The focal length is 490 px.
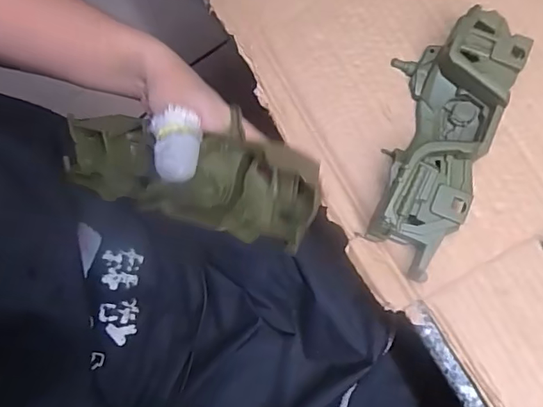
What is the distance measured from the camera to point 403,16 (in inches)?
14.32

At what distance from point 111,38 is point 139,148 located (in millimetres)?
79

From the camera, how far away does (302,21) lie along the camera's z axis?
0.367m

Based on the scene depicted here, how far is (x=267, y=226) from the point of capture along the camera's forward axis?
31.4 centimetres

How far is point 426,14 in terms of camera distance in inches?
14.24

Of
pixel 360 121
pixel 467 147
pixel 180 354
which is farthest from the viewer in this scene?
pixel 180 354

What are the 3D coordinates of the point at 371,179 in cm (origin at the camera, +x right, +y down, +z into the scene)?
(7.1, -1.7, 34.9)

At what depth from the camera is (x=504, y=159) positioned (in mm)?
344

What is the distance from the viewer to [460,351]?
0.326 metres

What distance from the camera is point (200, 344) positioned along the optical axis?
1.457 ft

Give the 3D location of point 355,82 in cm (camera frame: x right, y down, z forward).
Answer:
(6.2, -8.9, 35.8)

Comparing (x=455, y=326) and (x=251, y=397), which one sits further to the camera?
(x=251, y=397)

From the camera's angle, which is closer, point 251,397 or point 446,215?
point 446,215

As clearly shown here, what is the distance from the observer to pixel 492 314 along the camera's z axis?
0.327 meters

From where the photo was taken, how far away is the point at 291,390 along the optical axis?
46.0 centimetres

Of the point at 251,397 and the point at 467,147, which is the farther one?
the point at 251,397

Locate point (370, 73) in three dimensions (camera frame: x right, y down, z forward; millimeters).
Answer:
(73, -96, 359)

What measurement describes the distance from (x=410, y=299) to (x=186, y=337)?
208 millimetres

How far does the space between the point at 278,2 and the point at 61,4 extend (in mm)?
160

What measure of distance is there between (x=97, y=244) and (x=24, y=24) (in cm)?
17.1

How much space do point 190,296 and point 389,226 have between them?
0.210m

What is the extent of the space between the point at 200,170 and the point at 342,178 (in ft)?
0.340

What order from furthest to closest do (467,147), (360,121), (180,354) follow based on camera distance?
(180,354), (360,121), (467,147)
